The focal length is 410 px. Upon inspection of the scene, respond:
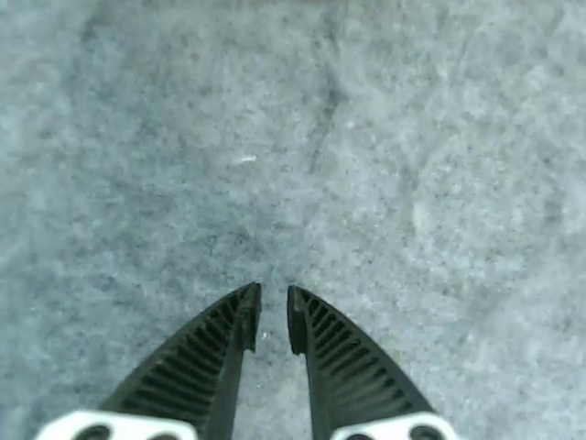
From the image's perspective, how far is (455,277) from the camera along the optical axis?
0.136 metres

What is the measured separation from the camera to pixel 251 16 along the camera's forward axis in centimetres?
14.3

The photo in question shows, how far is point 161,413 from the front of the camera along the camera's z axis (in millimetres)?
77

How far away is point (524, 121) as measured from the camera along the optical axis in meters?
0.144

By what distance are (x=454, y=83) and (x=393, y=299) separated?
0.253 ft

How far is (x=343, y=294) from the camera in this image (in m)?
0.133

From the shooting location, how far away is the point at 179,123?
0.449ft

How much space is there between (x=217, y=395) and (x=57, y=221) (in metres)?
0.083

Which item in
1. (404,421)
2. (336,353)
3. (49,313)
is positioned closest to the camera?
(404,421)

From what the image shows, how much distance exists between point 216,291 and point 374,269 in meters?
0.051

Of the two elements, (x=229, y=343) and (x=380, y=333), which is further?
(x=380, y=333)

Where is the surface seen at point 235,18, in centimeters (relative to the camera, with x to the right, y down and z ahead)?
(-2.3, -6.9, 14.2)

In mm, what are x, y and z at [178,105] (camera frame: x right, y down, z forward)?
(-42, -38, 138)

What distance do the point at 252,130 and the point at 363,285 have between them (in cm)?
6.3

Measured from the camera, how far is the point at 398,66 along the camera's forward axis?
14.3 centimetres

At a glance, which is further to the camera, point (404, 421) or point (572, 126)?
point (572, 126)

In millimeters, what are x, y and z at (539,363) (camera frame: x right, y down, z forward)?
(77, 46, 134)

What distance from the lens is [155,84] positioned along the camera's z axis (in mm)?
138

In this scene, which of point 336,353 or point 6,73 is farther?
point 6,73

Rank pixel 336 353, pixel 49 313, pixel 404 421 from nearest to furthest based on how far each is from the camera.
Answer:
pixel 404 421 < pixel 336 353 < pixel 49 313

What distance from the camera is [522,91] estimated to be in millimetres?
145

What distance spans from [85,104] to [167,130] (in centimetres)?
2.8
